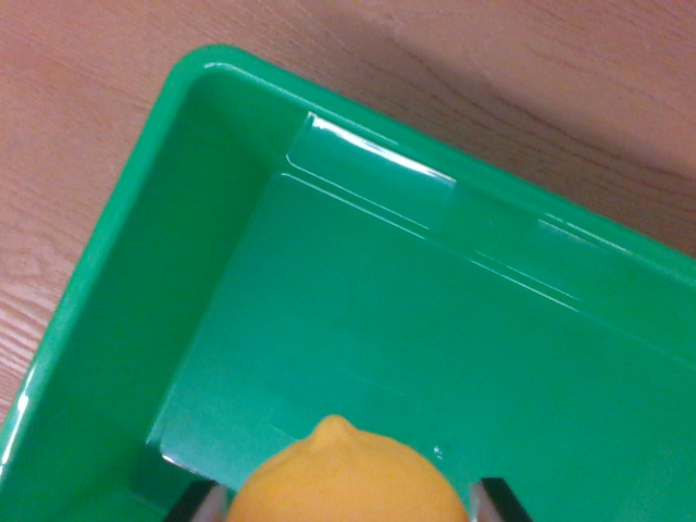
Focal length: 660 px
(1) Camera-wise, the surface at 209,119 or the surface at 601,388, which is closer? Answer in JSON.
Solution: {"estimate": "surface at 209,119"}
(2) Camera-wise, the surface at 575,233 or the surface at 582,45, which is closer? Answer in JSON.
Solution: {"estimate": "surface at 575,233"}
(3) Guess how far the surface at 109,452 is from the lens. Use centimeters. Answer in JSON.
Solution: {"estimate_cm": 39.4}
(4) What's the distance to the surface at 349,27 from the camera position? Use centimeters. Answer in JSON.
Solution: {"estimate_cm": 42.0}
